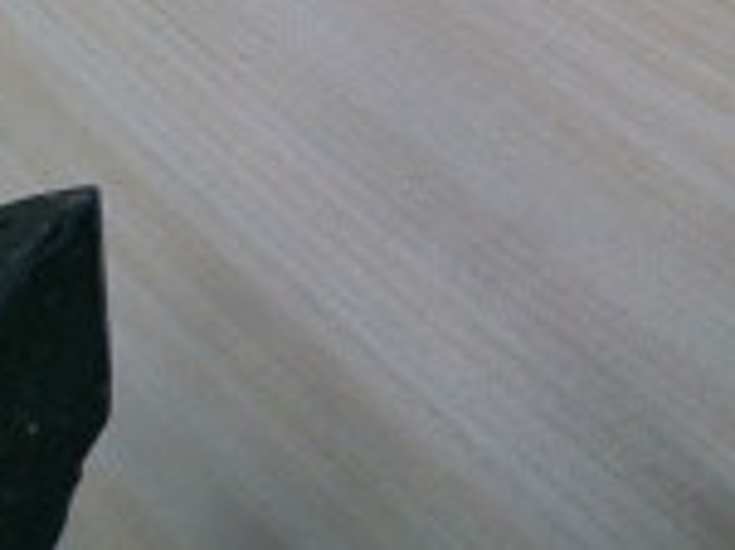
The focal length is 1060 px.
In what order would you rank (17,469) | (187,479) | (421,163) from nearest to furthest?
(17,469) < (187,479) < (421,163)

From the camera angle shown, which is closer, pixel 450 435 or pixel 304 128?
pixel 450 435

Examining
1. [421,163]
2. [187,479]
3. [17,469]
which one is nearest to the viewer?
[17,469]

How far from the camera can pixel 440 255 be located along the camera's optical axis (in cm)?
13.8

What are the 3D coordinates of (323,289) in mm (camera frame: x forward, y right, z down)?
(136, -5, 2)

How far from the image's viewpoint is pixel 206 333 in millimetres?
133

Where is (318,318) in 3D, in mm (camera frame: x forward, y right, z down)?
(134, -6, 5)

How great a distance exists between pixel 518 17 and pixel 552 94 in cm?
1.5

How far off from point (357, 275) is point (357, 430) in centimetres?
2.1

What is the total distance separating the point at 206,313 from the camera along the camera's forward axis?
0.440 feet

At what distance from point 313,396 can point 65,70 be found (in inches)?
2.43

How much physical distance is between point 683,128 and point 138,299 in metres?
0.078

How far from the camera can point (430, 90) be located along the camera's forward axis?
0.151 metres

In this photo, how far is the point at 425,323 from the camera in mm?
134

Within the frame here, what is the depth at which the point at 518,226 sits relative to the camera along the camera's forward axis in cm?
14.0

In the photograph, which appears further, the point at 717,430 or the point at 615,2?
the point at 615,2

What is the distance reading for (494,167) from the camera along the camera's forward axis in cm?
14.5

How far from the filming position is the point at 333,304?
0.442ft

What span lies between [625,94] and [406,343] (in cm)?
5.1

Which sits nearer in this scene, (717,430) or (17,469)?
(17,469)

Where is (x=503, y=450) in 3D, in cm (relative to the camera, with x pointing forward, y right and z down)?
(12.6, 1.6, 2.0)

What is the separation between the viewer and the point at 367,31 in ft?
0.510

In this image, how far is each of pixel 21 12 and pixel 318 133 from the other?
0.164 ft
